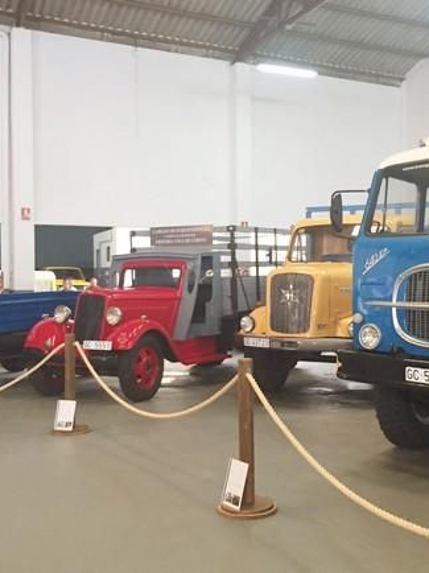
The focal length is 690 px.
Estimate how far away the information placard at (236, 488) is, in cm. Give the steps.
Endpoints: (239, 459), (229, 509)
True size ≈ 29.9 cm
Size in pixels = sqrt((239 - 229)^2 + (509 - 459)^2) = 51 px
Depth = focal length * true size / size in pixels = 690 * 29.9 / 51 = 404.5 cm
